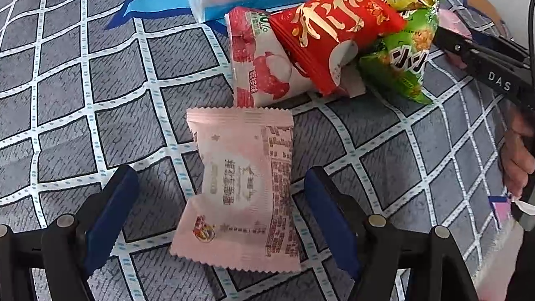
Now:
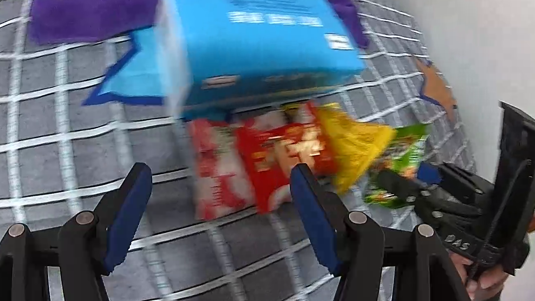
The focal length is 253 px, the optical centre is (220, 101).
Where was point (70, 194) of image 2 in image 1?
[88, 109]
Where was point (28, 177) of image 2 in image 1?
[46, 104]
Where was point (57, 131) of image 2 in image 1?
[77, 55]
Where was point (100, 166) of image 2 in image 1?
[120, 79]
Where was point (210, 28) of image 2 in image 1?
out of view
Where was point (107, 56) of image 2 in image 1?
out of view
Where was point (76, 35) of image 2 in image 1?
out of view
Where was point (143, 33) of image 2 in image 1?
out of view
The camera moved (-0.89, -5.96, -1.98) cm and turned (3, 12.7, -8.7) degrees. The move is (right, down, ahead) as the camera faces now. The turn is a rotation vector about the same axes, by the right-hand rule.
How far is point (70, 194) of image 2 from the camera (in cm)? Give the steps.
In image 1: (88, 109)
Lens distortion: too large to triangulate
Depth by eye ~ 13.0 cm
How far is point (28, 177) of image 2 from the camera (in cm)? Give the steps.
In image 1: (46, 104)
Lens distortion: too large to triangulate
Depth by eye ~ 12.4 cm
